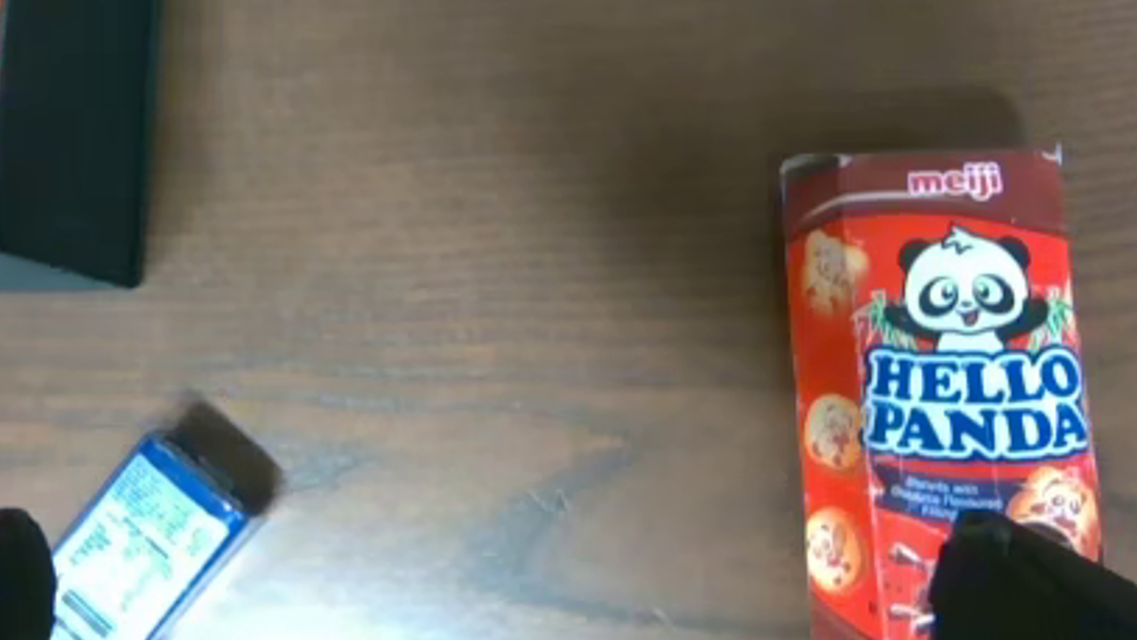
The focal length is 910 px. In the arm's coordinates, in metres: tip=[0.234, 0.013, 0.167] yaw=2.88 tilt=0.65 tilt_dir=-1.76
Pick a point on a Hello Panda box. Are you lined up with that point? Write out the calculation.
Hello Panda box: pixel (940, 381)
Spot straight below the gripper: (523, 497)
Offset right in the picture ≈ 0.106 m
Offset up in the picture ≈ 0.032 m
Picture right, in the arm's axes = (cos(yaw), sin(yaw)) = (cos(2.88), sin(2.88)) = (-0.966, 0.259)
Picture up, in the arm's axes = (-sin(yaw), cos(yaw)) = (-0.259, -0.966)
Move = offset right × picture right + offset up × picture up = 0.106 × (-0.966, 0.259) + 0.032 × (-0.259, -0.966) = (-0.111, -0.003) m
Target = tip + move = (0.234, 0.013) + (-0.111, -0.003) = (0.123, 0.010) m
Length of the move = √((-0.111)² + (-0.003)²) = 0.111 m
Lined up (within 0.02 m)? 0.111 ≥ 0.02, so no
